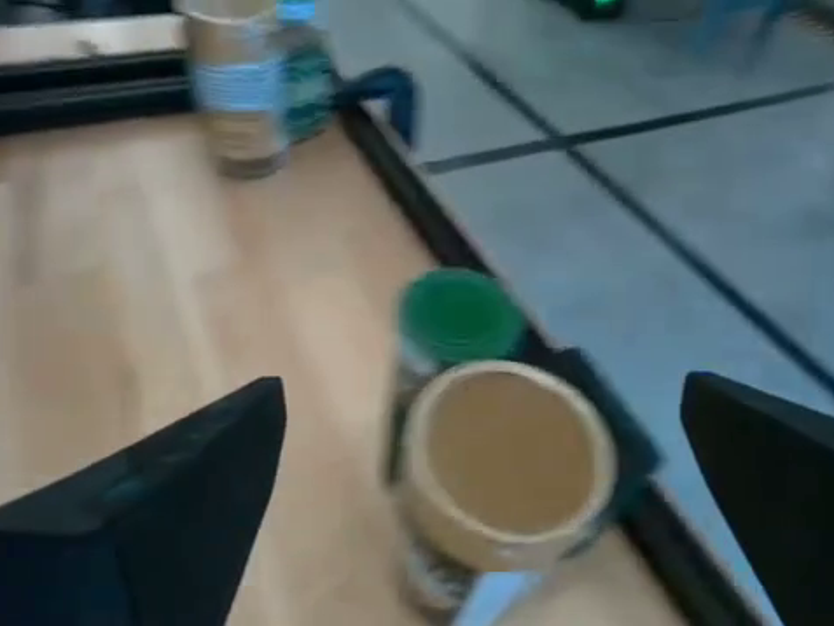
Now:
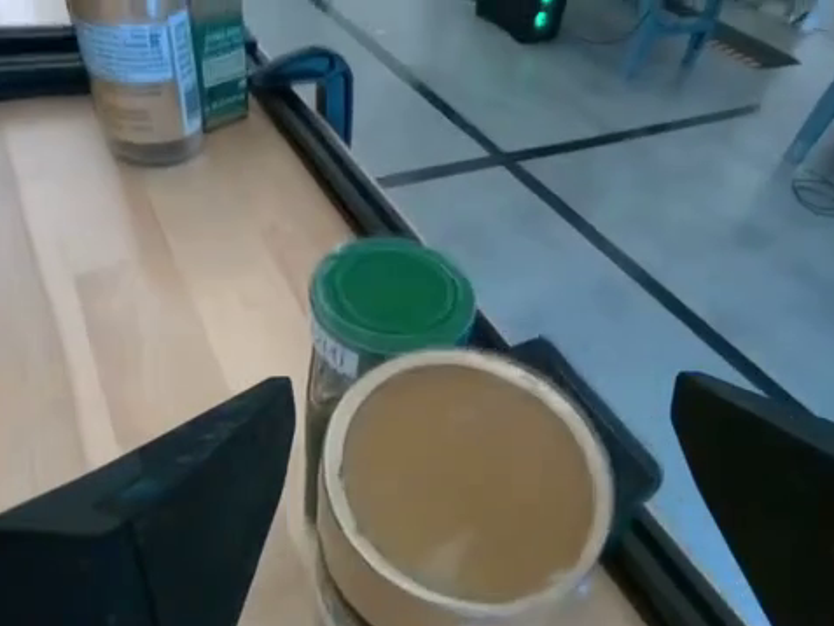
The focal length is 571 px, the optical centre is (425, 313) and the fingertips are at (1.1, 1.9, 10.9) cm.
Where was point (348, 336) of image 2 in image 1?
[424, 345]
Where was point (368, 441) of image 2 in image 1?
[440, 427]
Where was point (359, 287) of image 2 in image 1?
[434, 309]
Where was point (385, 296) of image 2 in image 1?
[451, 318]
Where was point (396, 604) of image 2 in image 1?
[453, 532]
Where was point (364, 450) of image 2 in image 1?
[438, 434]
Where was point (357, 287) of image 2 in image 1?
[433, 309]
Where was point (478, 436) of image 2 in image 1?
[516, 423]
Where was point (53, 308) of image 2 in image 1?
[178, 303]
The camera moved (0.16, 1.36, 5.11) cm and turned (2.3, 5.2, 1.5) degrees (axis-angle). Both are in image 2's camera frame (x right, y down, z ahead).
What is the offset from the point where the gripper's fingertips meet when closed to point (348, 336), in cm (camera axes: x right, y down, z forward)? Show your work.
Same point in image 1: (424, 345)
Lens distortion: small
Without the rotation = (424, 345) rotated by (-2.3, -5.2, -1.5) degrees = (373, 369)
Disparity in y = 369 - 336 = 33 px
Pixels from centre = 369 - 313 = 56 px
Depth = (focal length * move down - pixels from centre * move ahead) / disparity = (571 * 1.36 - 56 * 5.11) / 33 = (776.56 - 286.16) / 33 = 490.4 / 33 = 14.9 cm
Right of the camera = (x - centre x) * depth / focal length = (348 - 425) * 14.9 / 571 = -2.0 cm
Down from the camera = (y - centre y) * depth / focal length = (336 - 313) * 14.9 / 571 = 0.6 cm
Offset = (right, down, depth) - fingertips = (-2.0, 0.6, 14.9) - (1.1, 1.9, 10.9) = (-3.1, -1.3, 4.0) cm
Between the fingers? no
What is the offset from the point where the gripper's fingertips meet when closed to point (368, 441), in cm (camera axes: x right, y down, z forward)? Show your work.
Same point in image 1: (440, 427)
Lens distortion: small
Without the rotation = (440, 427) rotated by (-2.3, -5.2, -1.5) degrees = (391, 451)
Disparity in x = 391 - 368 = 23 px
Pixels from centre = 391 - 425 = -34 px
Depth = (focal length * move right - pixels from centre * move ahead) / disparity = (571 * 0.16 - (-34) * 5.11) / 23 = (91.36 - (-173.74)) / 23 = 265.1 / 23 = 11.5 cm
Right of the camera = (x - centre x) * depth / focal length = (368 - 425) * 11.5 / 571 = -1.1 cm
Down from the camera = (y - centre y) * depth / focal length = (441 - 313) * 11.5 / 571 = 2.6 cm
Offset = (right, down, depth) - fingertips = (-1.1, 2.6, 11.5) - (1.1, 1.9, 10.9) = (-2.2, 0.7, 0.6) cm
Between the fingers? maybe
